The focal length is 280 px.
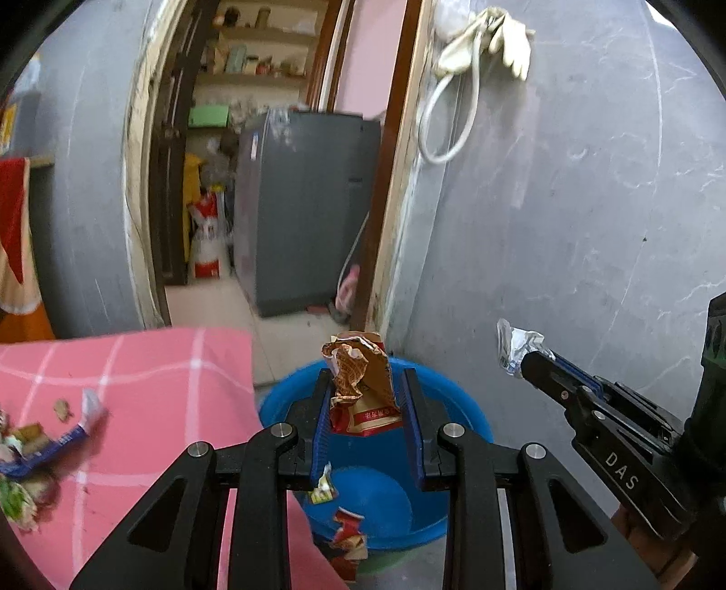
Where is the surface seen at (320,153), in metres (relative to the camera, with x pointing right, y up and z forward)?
(-0.165, 0.567, 0.922)

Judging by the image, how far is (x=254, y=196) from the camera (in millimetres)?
919

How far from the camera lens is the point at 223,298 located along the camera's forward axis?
1242 mm

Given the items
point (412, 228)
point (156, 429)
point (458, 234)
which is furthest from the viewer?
point (412, 228)

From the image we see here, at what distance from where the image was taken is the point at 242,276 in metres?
1.259

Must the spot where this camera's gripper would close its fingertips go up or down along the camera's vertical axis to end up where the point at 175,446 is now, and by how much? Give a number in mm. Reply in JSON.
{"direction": "down", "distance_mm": 57}

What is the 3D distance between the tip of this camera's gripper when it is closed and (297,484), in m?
0.071

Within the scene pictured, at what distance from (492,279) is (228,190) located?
134.6 centimetres

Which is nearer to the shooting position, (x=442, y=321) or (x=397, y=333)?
(x=442, y=321)

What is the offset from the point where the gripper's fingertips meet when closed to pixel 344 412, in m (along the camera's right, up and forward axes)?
(-0.008, -0.009, -0.022)

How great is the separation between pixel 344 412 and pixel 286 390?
0.787ft

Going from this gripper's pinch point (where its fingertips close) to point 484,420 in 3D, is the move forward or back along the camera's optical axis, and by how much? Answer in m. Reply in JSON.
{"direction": "forward", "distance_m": 0.167}

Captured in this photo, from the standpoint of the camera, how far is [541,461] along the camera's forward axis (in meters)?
0.057

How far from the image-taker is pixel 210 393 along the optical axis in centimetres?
18.3

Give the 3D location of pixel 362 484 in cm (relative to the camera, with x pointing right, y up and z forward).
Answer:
(-0.4, -34.1, 45.5)

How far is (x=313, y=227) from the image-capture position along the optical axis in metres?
1.059

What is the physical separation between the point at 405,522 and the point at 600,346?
0.517 m

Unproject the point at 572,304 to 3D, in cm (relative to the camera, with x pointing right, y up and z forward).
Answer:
(45.2, 0.3, 48.1)

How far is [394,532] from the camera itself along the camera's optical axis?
0.359 m

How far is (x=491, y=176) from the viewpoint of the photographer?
2.024ft

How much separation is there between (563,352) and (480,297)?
27.9cm

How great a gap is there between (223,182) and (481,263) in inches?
53.09

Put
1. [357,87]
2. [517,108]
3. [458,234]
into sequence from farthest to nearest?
[357,87], [458,234], [517,108]

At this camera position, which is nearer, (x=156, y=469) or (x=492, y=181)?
(x=156, y=469)

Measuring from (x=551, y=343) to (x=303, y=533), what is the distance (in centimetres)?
62.7

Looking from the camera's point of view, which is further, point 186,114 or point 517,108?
point 186,114

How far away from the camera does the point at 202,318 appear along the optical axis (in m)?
1.076
